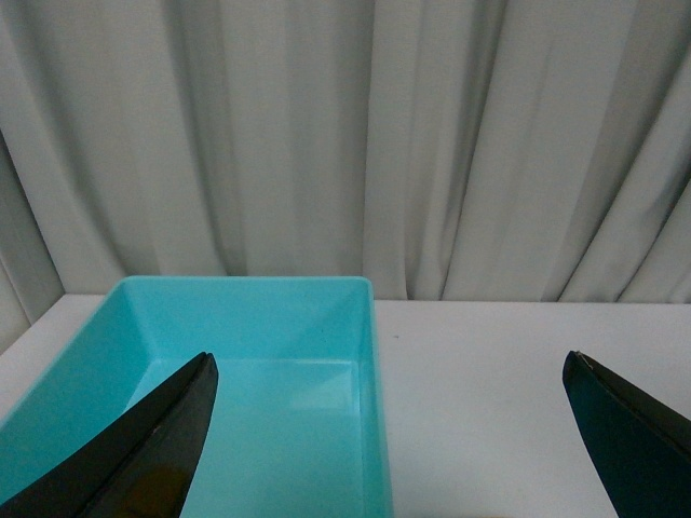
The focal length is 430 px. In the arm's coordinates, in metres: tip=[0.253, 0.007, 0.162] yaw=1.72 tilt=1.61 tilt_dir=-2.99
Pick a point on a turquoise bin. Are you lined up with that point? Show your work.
Turquoise bin: at (296, 445)
Where the gripper would land if lowered straight down: below the image
Offset right in the image ≈ -0.045 m
Offset up in the image ≈ 0.176 m
Image right, in the arm's axes = (cos(yaw), sin(yaw)) = (cos(1.72), sin(1.72)) = (-0.149, 0.989)
Image up, in the arm's axes = (-sin(yaw), cos(yaw)) = (-0.989, -0.149)
Move = offset right × image right + offset up × image up = -0.045 × (-0.149, 0.989) + 0.176 × (-0.989, -0.149) = (-0.167, -0.071) m
New position = tip + move = (0.253, 0.007) + (-0.167, -0.071) = (0.086, -0.064) m
Distance to move = √((-0.167)² + (-0.071)²) = 0.181 m
Lined up (within 0.02 m)? 0.181 ≥ 0.02, so no
